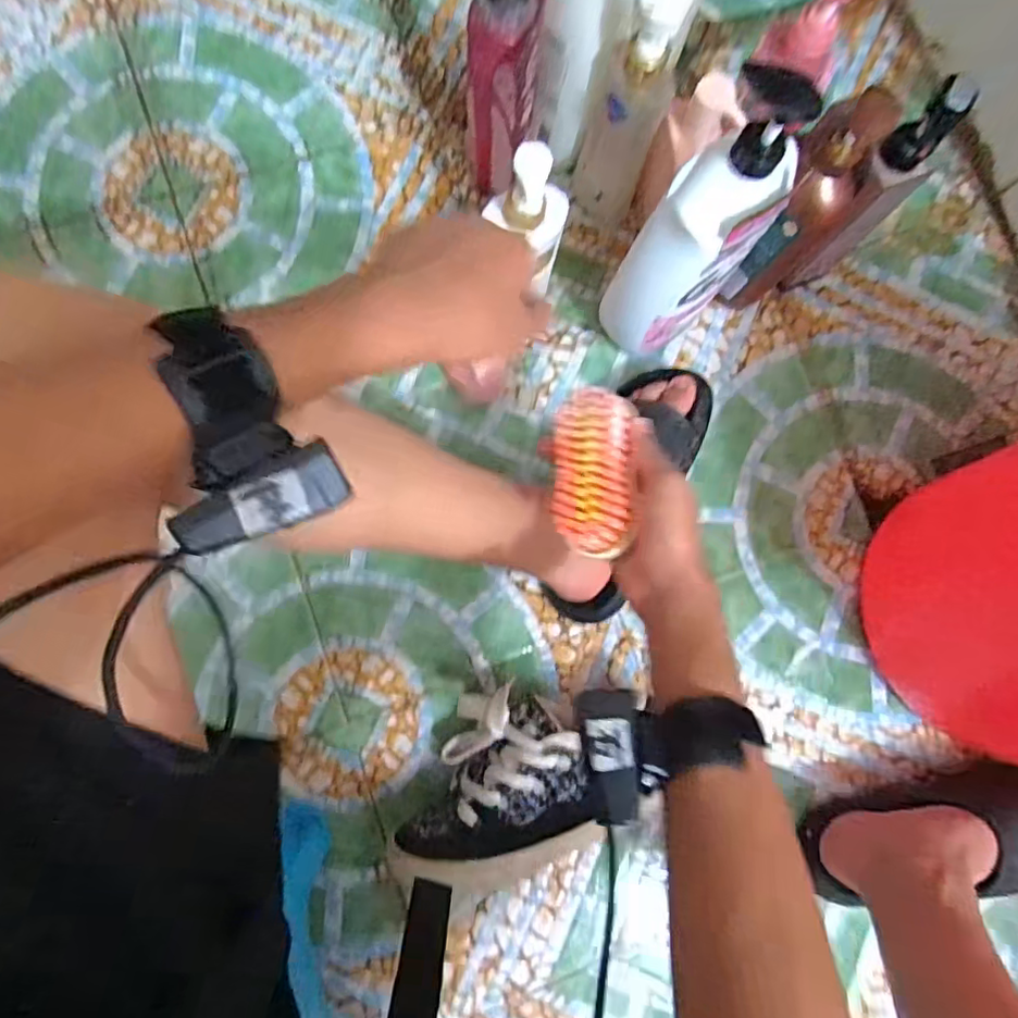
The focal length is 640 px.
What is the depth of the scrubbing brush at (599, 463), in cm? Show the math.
Edges: (597, 387), (587, 556)
Real span across the view ~ 11.9 cm
Span in pixels = sqrt((597 - 587)**2 + (556 - 387)**2) = 169 px
Distance = focal length * real span / span in pixels = 640 * 11.9 / 169 = 45.1 cm
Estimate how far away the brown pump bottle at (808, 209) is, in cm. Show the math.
Edges: (877, 84), (755, 302)
Real span across the view ~ 23.5 cm
Span in pixels = sqrt((877 - 755)**2 + (302 - 84)**2) = 250 px
Distance = focal length * real span / span in pixels = 640 * 23.5 / 250 = 60.2 cm
